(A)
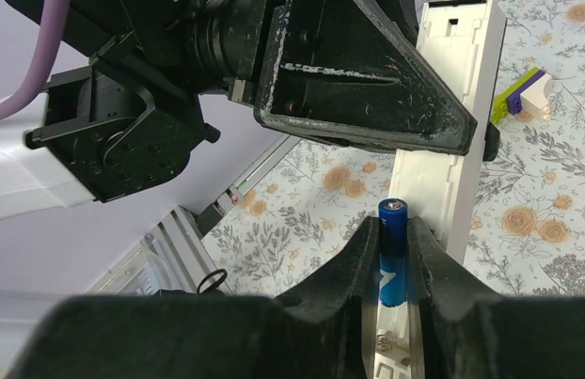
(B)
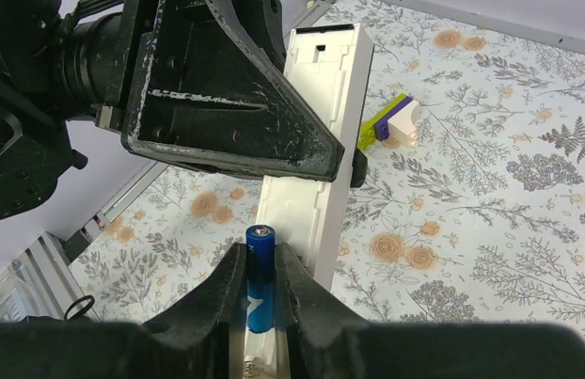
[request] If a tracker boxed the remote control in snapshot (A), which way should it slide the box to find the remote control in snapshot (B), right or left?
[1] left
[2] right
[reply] 1
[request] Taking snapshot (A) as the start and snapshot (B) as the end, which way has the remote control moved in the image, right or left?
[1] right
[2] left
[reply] 2
